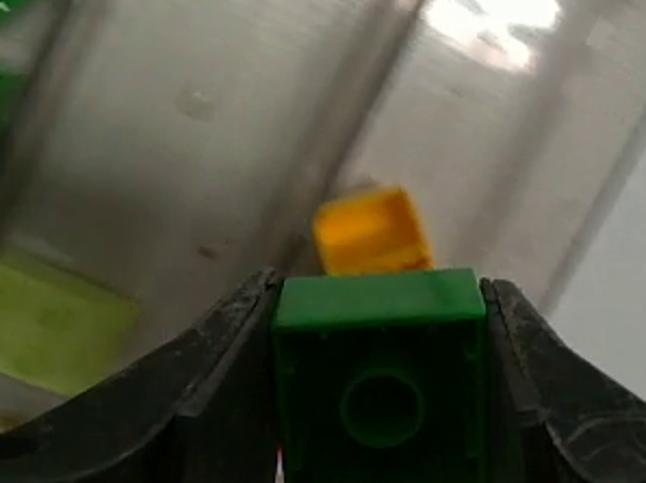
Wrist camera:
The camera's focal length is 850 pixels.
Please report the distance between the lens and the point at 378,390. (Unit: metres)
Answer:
0.128 m
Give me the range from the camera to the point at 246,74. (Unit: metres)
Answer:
0.284 m
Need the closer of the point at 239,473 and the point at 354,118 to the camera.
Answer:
the point at 239,473
